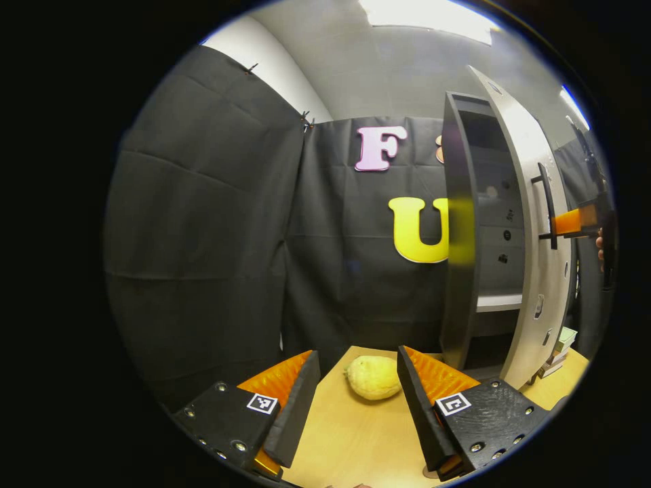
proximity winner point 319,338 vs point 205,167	point 205,167
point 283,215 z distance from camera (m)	1.245
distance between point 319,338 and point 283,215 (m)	0.815
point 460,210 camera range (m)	0.513
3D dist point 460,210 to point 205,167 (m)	1.013
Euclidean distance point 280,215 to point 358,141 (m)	0.678
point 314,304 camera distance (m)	1.112
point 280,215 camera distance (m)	1.221
